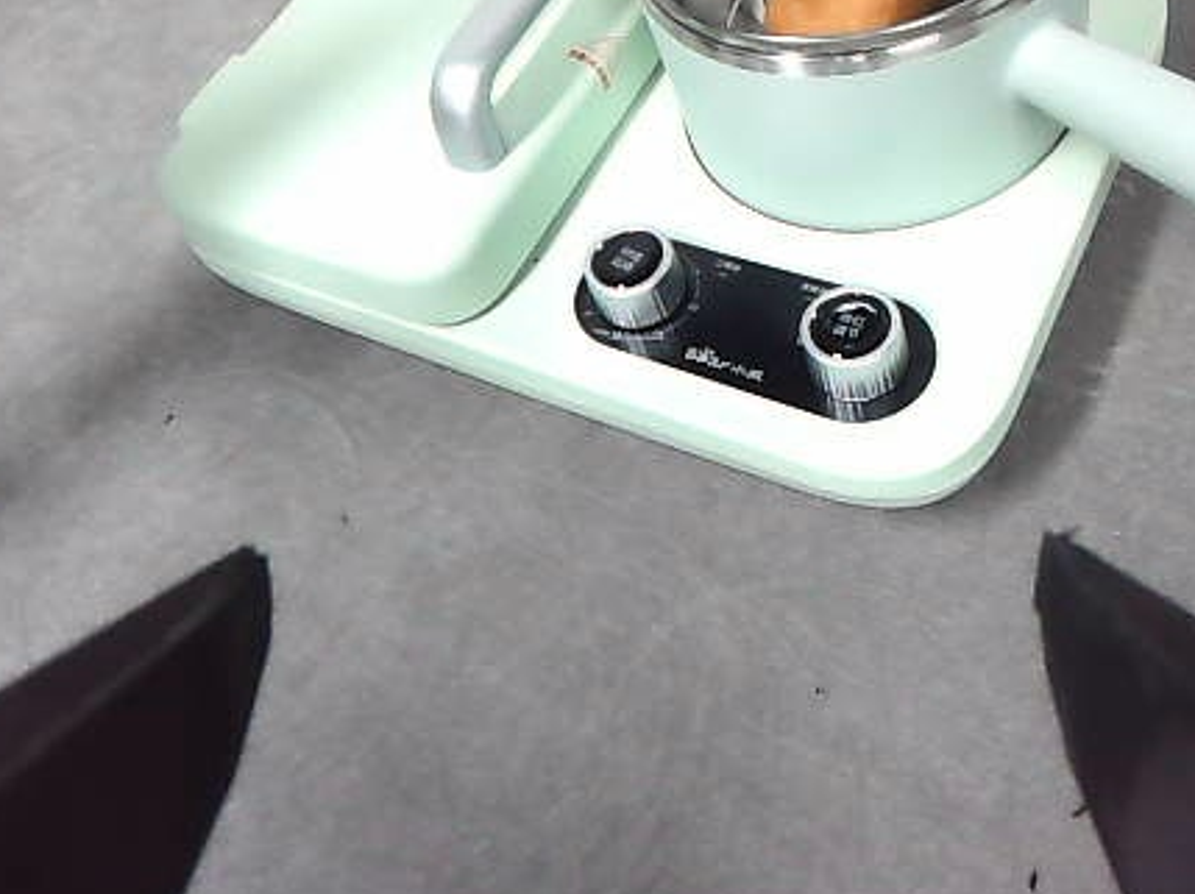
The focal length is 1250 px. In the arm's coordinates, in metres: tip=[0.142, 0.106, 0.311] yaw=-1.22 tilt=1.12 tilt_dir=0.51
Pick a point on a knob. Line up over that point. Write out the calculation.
Knob: pixel (856, 341)
Spot straight below the gripper: below the image
Offset right in the image ~ 0.002 m
Offset up in the image ~ 0.191 m
Image right, in the arm's axes = (cos(yaw), sin(yaw)) = (cos(-1.22), sin(-1.22)) = (0.344, -0.939)
Image up, in the arm's axes = (-sin(yaw), cos(yaw)) = (0.939, 0.344)
Move = offset right * image right + offset up * image up = 0.002 * (0.344, -0.939) + 0.191 * (0.939, 0.344) = (0.180, 0.064) m
Target = tip + move = (0.142, 0.106) + (0.180, 0.064) = (0.322, 0.170) m
Length of the move = sqrt(0.180**2 + 0.064**2) = 0.191 m
Lined up before moving (within 0.02 m)? 0.191 >= 0.02, so no
